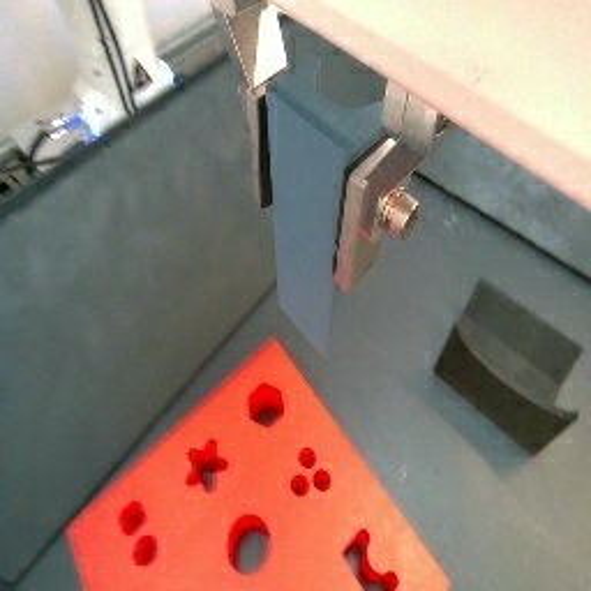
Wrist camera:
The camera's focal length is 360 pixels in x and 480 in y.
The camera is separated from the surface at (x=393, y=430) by 397 millimetres.
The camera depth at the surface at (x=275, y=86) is 126 millimetres.
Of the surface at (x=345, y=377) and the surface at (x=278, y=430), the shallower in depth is the surface at (x=278, y=430).
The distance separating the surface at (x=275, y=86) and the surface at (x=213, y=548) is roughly 283 millimetres.
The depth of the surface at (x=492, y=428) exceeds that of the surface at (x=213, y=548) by 93 millimetres.
